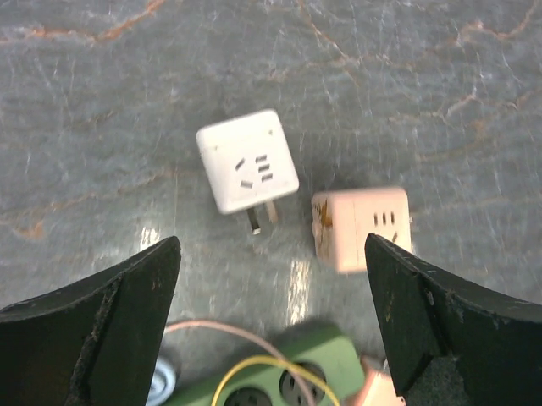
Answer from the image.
Knock the blurred pink cube seen at (x=360, y=229) into the white cube plug: which way does the white cube plug go on camera, left or right?
Options: left | right
left
If the blurred pink cube seen at (x=360, y=229) and the white cube plug traded places in a tray, with the blurred pink cube seen at (x=360, y=229) moving to where the white cube plug is, which way in the image would the blurred pink cube seen at (x=360, y=229) move, right or left?
Options: right | left
left
